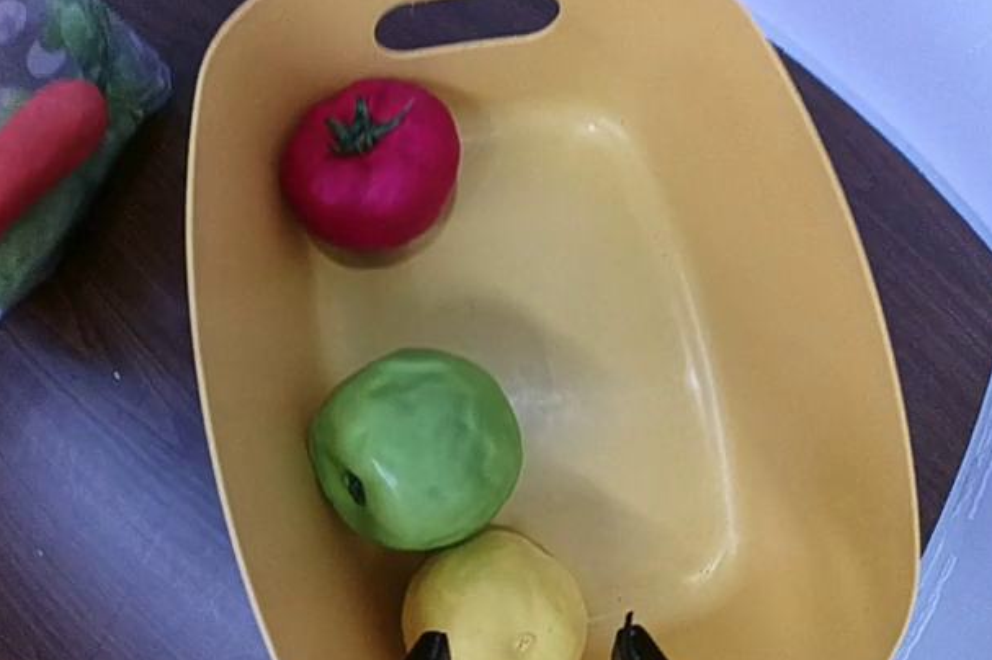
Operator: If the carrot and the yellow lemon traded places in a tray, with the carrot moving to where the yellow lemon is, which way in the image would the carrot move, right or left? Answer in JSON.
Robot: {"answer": "right"}
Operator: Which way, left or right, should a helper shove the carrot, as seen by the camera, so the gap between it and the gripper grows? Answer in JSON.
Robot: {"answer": "left"}
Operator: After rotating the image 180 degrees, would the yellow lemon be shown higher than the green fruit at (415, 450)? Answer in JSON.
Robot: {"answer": "yes"}
